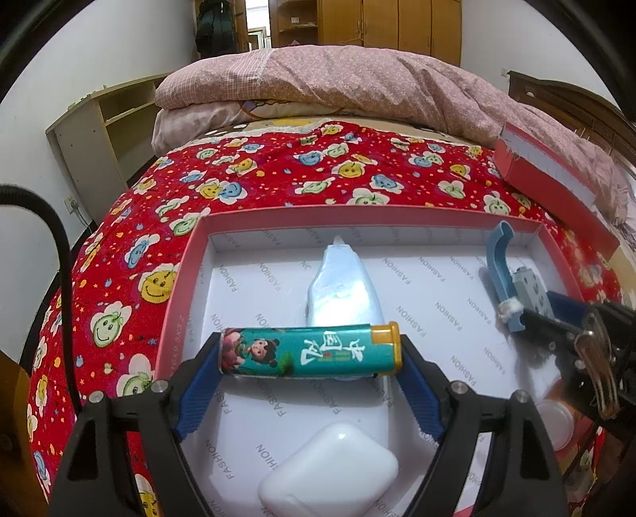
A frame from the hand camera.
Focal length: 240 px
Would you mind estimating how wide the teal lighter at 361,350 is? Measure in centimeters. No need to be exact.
Probably around 2 centimeters.
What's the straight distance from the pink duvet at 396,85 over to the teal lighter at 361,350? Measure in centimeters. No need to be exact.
It's about 62 centimeters.
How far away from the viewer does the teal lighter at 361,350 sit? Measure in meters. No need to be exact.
0.10 meters.
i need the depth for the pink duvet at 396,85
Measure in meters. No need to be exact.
Its depth is about 0.43 meters.
